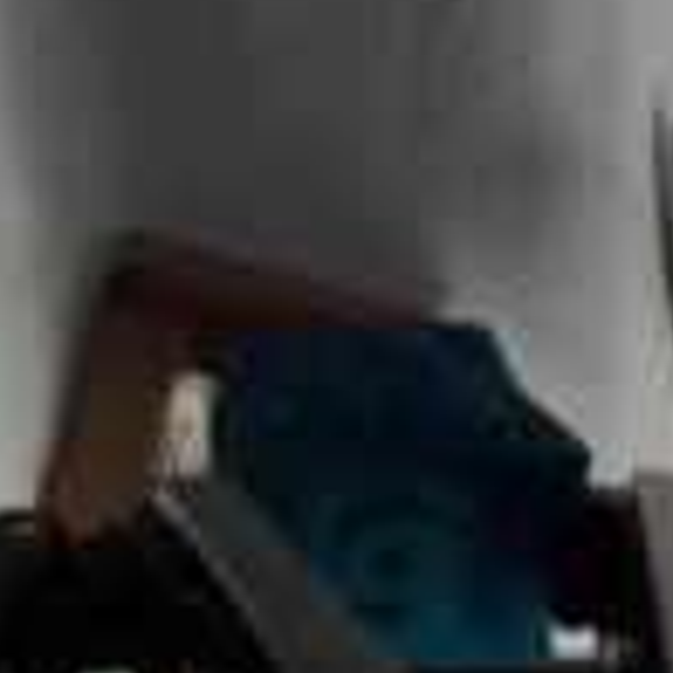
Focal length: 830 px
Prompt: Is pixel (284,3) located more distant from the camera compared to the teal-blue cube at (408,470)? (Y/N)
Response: Y

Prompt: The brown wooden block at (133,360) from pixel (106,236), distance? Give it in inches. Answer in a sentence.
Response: They're about 1.8 inches apart.

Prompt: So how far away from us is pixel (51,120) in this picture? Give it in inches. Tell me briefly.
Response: Somewhere near 7.6 inches.

